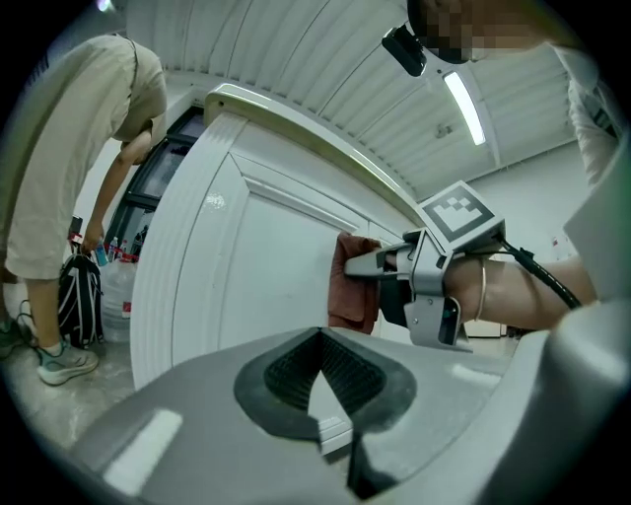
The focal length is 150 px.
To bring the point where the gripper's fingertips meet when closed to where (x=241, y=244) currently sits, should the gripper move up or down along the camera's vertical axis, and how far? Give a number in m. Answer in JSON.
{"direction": "up", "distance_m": 0.065}

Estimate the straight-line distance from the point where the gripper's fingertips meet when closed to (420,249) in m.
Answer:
0.106

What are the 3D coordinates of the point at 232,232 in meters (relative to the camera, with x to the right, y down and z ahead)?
(-0.101, -0.025, 0.163)

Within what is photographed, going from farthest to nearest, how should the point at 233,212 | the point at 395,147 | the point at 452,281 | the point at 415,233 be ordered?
1. the point at 395,147
2. the point at 233,212
3. the point at 415,233
4. the point at 452,281

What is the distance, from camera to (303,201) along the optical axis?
0.745 ft

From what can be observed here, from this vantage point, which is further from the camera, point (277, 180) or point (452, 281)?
point (277, 180)

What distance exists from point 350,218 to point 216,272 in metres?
0.240

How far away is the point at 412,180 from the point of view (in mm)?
2508

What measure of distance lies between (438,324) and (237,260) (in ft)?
0.708

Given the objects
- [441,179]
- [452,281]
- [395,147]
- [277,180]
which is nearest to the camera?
[452,281]

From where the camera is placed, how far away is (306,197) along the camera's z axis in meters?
0.231

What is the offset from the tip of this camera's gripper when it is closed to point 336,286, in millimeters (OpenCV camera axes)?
(21, -6, 98)

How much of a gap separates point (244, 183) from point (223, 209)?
0.047 m

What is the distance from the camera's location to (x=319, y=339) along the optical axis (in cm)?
10.1

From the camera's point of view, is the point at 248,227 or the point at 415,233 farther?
the point at 248,227

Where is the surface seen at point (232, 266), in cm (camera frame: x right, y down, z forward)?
(-9.8, 1.6, 15.9)

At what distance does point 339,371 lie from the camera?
0.263 feet

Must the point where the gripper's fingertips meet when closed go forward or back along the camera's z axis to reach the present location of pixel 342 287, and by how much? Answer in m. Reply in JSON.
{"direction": "forward", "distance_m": 0.094}

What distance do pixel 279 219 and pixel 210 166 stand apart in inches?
4.75

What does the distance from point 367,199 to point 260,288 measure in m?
0.293

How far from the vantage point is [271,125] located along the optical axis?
0.209 m

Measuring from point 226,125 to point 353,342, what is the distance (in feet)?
1.048

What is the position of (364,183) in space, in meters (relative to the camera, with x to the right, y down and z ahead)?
(0.115, -0.168, 0.331)

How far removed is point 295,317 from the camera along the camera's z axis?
0.624ft

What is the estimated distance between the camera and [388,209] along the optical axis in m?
0.374

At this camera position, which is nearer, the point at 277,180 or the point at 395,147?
the point at 277,180

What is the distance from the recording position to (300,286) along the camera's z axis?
0.203 metres
